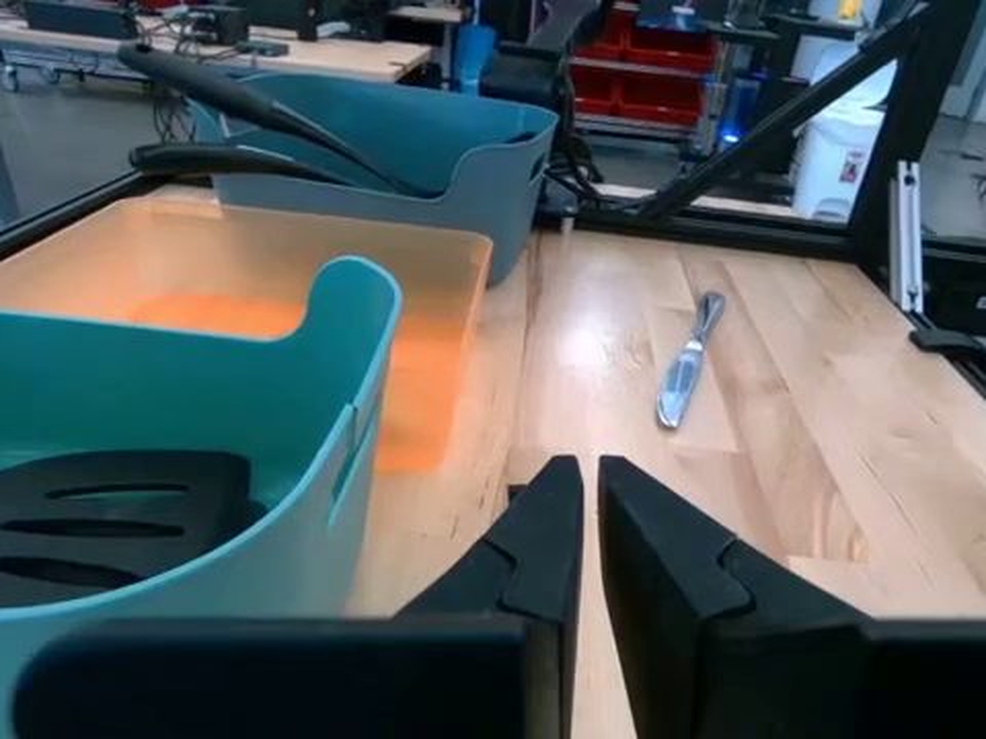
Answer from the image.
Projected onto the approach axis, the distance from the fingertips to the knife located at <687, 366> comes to 33.0 centimetres.
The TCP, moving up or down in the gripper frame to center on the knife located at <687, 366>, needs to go 9.2 centimetres down.
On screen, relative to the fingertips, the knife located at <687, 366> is higher.
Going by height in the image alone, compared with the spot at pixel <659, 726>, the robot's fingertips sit higher.
